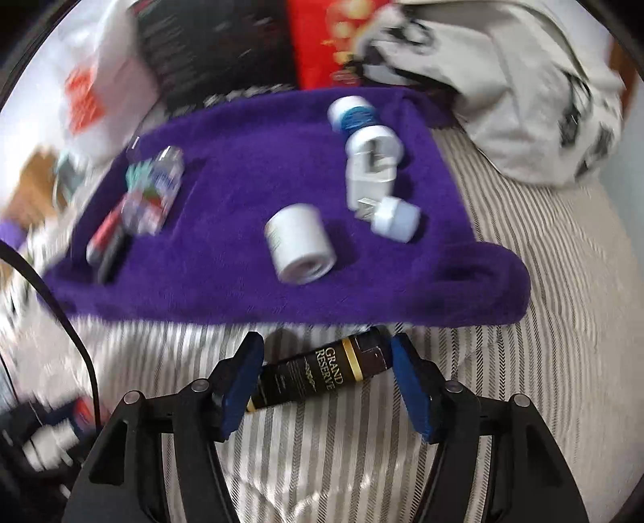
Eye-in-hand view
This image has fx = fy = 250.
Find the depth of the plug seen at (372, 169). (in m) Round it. 0.14 m
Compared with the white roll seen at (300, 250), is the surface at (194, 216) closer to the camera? No
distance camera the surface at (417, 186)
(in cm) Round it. 16 cm
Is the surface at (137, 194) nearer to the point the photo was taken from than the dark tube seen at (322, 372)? No
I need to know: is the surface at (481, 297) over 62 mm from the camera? Yes
